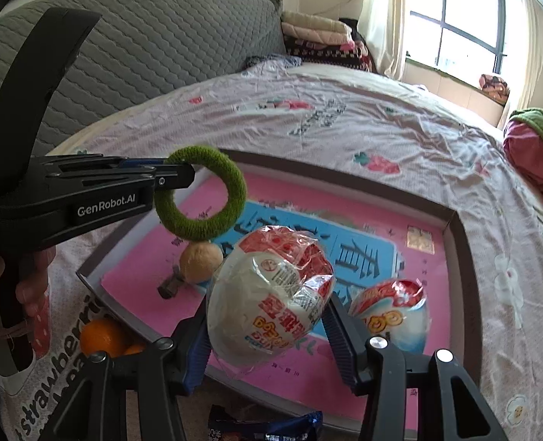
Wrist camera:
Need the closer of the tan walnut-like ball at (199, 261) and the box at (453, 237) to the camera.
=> the tan walnut-like ball
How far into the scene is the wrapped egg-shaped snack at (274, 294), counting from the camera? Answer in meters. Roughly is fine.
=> about 0.08 meters
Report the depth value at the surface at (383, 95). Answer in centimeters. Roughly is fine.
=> about 61 centimeters
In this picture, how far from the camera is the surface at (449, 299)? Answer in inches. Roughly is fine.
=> about 6 inches
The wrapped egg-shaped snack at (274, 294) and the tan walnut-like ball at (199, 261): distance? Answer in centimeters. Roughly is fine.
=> about 10 centimeters
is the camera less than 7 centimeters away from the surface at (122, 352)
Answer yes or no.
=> no
